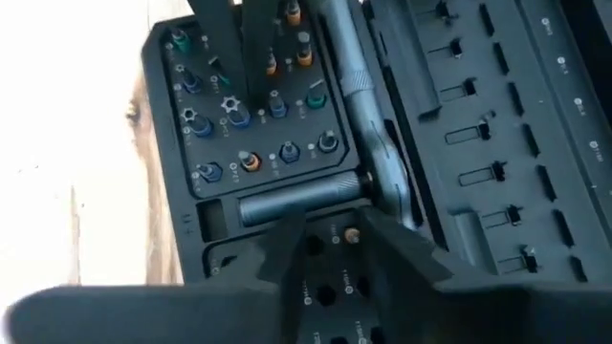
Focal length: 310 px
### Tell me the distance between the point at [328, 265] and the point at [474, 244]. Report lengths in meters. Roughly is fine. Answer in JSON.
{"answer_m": 0.06}

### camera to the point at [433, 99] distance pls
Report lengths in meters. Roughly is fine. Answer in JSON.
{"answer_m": 0.12}

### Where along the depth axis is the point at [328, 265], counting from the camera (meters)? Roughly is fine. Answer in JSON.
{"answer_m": 0.11}

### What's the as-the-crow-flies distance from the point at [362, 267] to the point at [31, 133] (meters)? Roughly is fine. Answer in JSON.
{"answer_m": 0.15}

